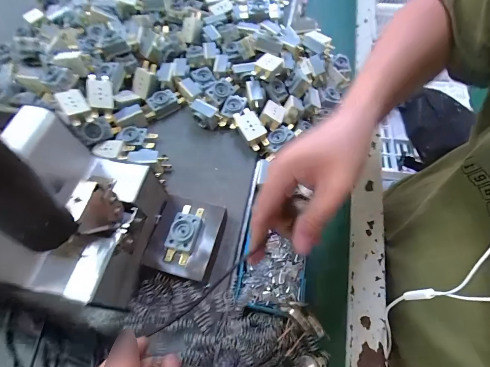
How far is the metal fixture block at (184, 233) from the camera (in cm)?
30.2
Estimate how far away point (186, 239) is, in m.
0.28
